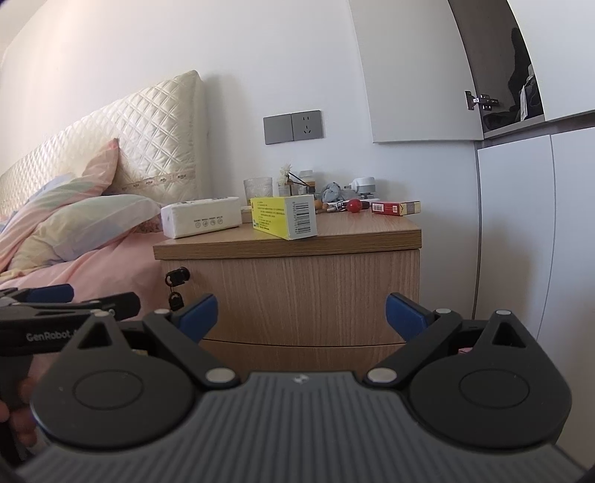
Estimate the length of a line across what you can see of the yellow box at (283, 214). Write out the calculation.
Actual size ≈ 5.1 cm
Opposite edges: (282, 197), (285, 238)
Size in pixels = √((285 - 282)² + (238 - 197)²) = 41 px
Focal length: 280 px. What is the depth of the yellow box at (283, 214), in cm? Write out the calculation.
Distance from the camera = focal length · actual size / size in pixels = 280 · 5.1 / 41 = 34.8 cm
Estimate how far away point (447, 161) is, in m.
0.73
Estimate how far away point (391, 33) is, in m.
0.66
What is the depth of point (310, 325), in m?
0.38
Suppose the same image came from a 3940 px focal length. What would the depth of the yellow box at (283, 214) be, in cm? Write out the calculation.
Distance from the camera = focal length · actual size / size in pixels = 3940 · 5.1 / 41 = 490.1 cm
